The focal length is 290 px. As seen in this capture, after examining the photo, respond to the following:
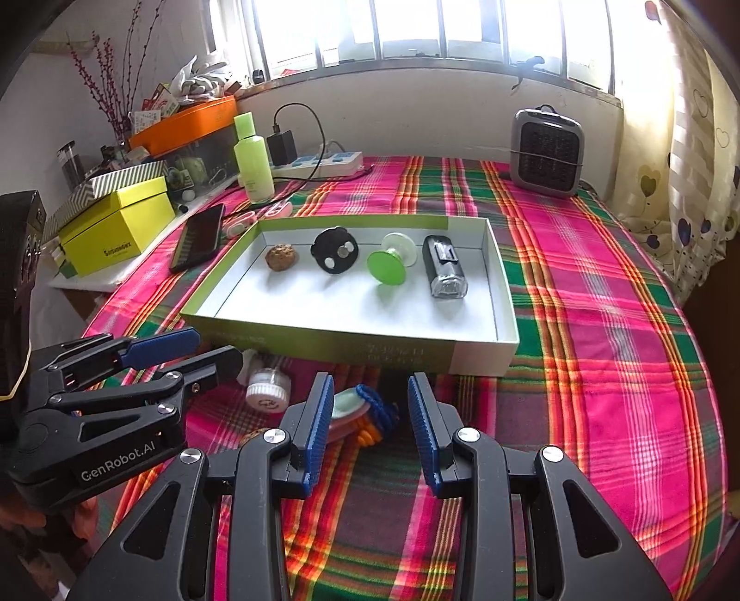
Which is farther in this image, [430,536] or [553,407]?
[553,407]

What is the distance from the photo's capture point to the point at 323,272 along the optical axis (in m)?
0.259

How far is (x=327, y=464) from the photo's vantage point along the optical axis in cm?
14.2

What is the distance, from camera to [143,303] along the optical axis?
0.900 feet

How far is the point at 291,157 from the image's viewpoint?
485 mm

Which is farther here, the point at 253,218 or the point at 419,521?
the point at 253,218

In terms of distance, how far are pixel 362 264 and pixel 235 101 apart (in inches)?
25.55

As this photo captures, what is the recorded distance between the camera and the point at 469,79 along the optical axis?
1.370ft

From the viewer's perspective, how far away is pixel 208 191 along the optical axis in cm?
54.8

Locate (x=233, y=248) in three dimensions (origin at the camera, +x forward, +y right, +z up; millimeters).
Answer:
(252, -131, 60)

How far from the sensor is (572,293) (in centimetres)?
20.8

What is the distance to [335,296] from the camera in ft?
0.773

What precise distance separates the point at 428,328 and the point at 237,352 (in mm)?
129

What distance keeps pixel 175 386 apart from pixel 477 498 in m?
0.118

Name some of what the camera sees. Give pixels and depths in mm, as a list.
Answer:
- pink clip (352, 412): 143 mm

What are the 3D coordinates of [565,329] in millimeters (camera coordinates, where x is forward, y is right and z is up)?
(183, 154, -15)

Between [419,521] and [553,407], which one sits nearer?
[419,521]

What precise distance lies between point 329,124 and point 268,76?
217 mm
